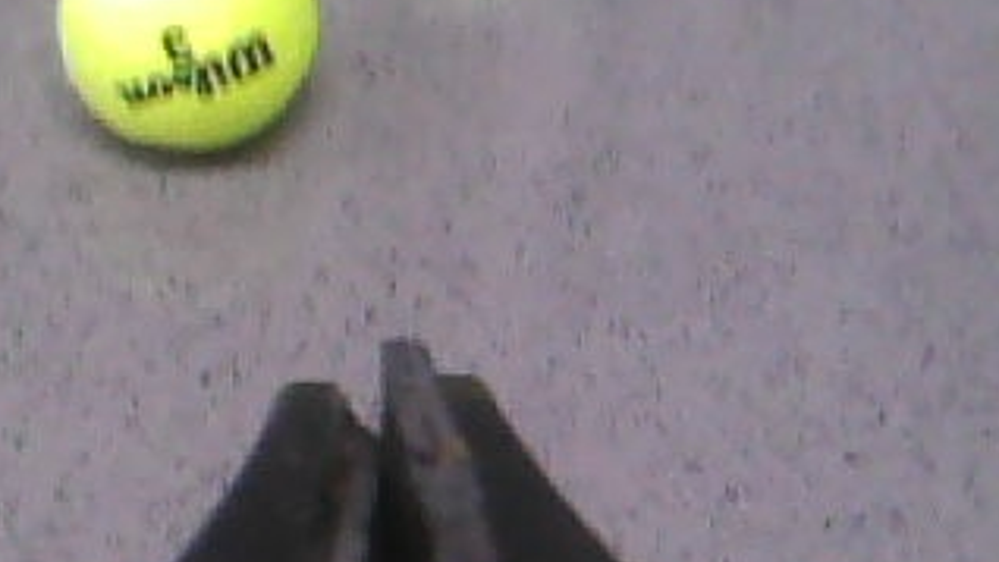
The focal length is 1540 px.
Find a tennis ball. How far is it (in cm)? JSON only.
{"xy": [186, 4], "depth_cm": 38.2}
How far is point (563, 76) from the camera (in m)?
0.46
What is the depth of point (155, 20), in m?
0.38
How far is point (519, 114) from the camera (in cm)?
44.3
